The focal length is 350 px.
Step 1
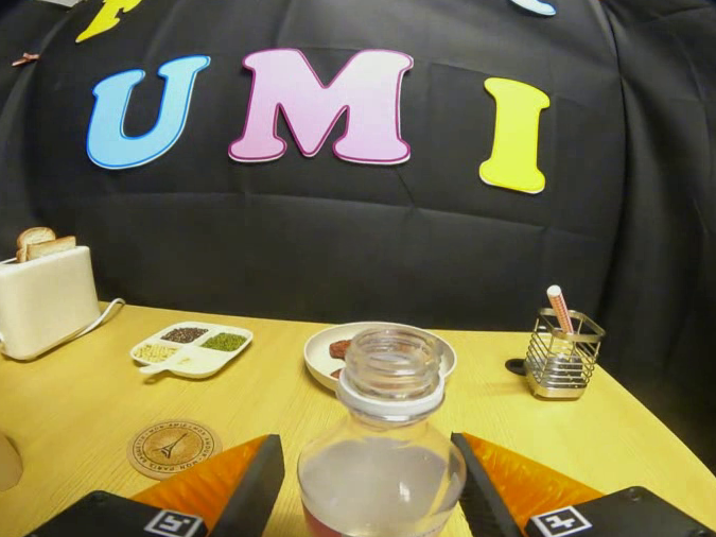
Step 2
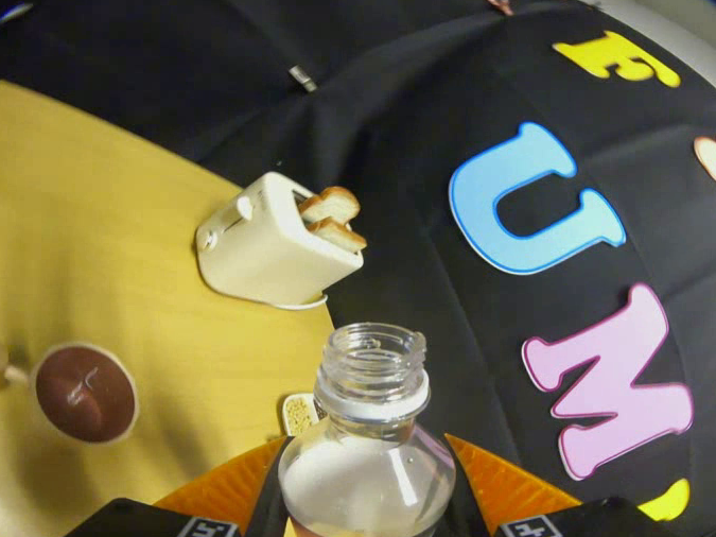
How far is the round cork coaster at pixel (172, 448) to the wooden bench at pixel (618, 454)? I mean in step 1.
It's about 439 millimetres.

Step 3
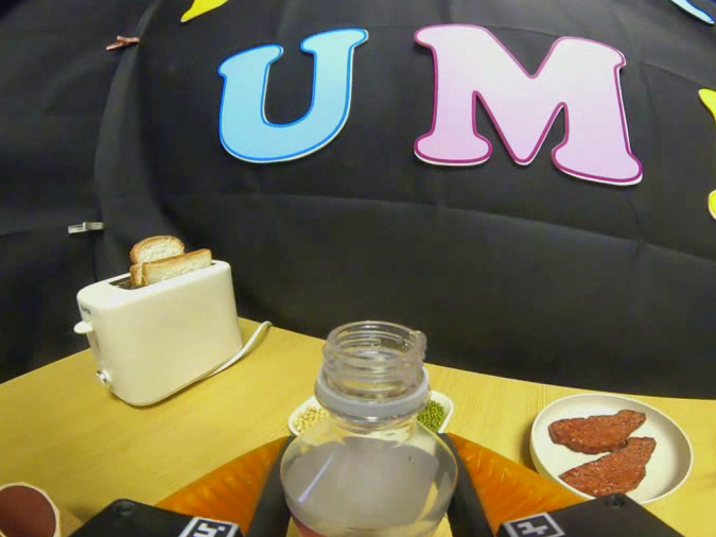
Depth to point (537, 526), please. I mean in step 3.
Its depth is about 54 millimetres.

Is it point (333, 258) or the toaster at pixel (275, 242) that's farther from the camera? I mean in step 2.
Point (333, 258) is deeper.

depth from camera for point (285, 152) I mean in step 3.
Maybe 596 millimetres.

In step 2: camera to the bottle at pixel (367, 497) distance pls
I'd say 82 millimetres.

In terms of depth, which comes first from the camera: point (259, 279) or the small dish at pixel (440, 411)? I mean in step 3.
The small dish at pixel (440, 411) is nearer the lens.

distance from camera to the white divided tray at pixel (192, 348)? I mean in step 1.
Its depth is about 453 millimetres.

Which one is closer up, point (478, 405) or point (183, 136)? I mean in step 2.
Point (478, 405), I think.

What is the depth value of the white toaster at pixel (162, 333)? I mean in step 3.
Close to 393 millimetres.

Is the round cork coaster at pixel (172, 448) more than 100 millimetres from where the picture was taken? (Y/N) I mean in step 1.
Y

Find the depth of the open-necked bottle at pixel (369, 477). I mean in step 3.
It's 86 millimetres away.

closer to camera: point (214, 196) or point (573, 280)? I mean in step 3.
That's point (573, 280).

